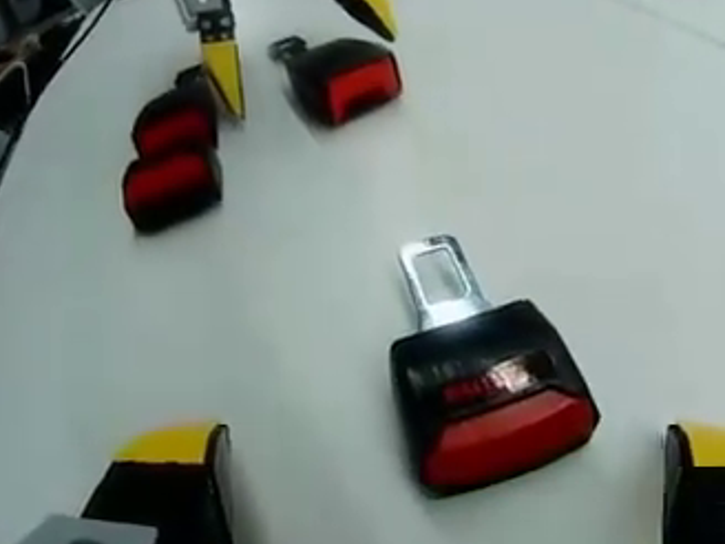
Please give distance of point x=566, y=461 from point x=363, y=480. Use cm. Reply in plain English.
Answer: I'd say 6cm.
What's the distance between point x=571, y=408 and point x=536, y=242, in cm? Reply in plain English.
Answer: About 8cm.
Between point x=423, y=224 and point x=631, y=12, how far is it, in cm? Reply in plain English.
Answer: About 32cm, straight-line.
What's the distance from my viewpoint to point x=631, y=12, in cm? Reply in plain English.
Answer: The camera is 31cm from point x=631, y=12.
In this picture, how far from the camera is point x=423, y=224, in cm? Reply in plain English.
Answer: Around 19cm.
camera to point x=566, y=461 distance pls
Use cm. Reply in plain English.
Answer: Estimated at 12cm.
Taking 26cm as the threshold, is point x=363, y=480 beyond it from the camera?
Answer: no
